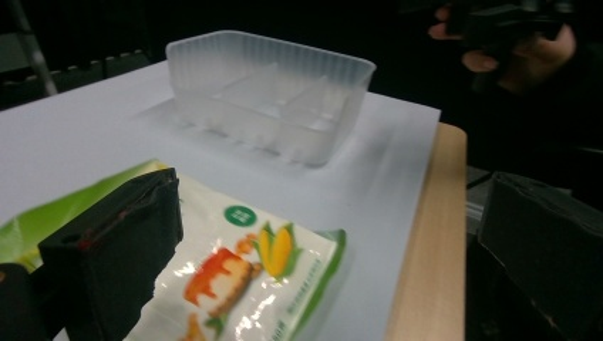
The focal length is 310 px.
**Is the tray located at 270,91 nearer than 60 centimetres to the camera or not?**
yes

**Which is closest to the camera between the spot at 238,250 and the spot at 88,57?**
the spot at 238,250

**How much is the distance from the tray located at 270,91 to the spot at 326,157 in centimeters? Roughly is fine. Say it as you would aloud.**
sixteen centimetres

